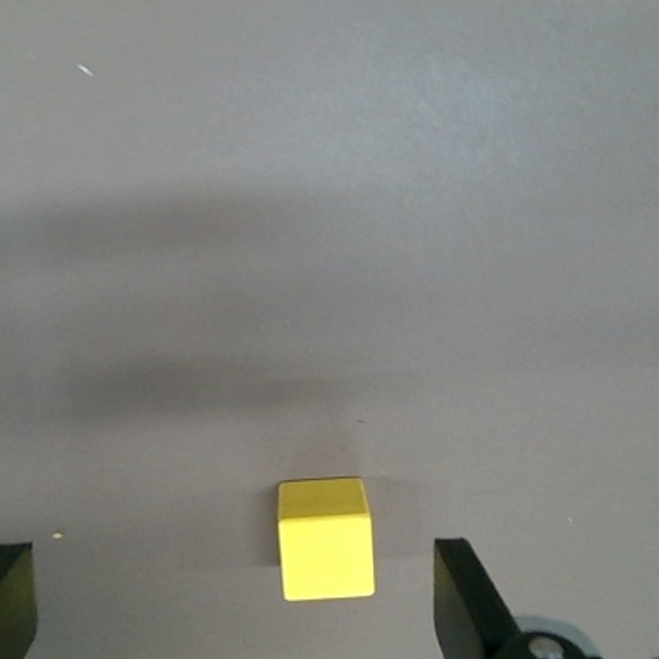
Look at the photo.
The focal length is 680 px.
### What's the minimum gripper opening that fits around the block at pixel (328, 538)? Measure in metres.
0.052 m

